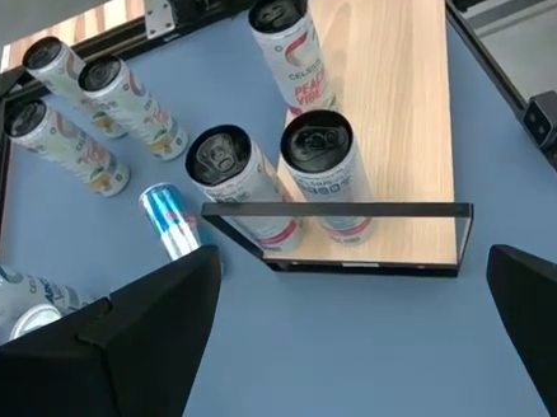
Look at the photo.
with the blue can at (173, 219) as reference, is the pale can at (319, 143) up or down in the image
up

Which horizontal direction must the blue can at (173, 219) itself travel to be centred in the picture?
right

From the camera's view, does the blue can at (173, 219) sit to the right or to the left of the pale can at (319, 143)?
left

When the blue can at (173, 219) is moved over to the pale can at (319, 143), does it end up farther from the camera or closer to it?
closer

